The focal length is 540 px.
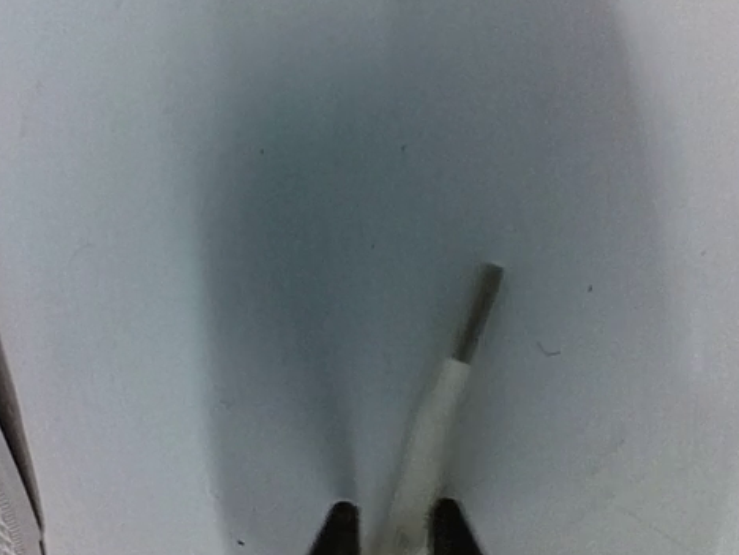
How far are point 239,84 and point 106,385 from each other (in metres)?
0.072

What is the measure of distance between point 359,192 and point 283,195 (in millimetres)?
14

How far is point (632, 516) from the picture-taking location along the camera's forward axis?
0.087 metres

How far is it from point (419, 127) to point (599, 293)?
0.138 feet

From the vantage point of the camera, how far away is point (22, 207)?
116mm

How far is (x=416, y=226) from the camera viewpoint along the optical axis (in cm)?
9.3

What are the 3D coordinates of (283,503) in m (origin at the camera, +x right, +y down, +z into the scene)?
(-0.018, 0.046, 0.105)

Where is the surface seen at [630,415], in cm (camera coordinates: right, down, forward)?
(4.6, 2.5, 8.6)

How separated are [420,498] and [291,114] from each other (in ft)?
0.248

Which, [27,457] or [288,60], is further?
[27,457]

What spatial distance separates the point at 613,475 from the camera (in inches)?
3.46

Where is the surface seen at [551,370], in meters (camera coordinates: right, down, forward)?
(0.031, 0.016, 0.089)

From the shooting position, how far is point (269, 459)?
4.11 inches

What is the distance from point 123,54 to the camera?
0.346 feet

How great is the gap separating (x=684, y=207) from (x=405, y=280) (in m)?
0.050

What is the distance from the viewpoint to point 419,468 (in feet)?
0.317

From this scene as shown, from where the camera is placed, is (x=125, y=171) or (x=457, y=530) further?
(x=125, y=171)

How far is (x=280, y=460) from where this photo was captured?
0.104 meters

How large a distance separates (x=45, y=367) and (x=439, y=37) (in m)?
0.118

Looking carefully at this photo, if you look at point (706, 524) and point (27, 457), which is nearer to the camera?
point (706, 524)

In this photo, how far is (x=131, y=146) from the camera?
0.106 metres
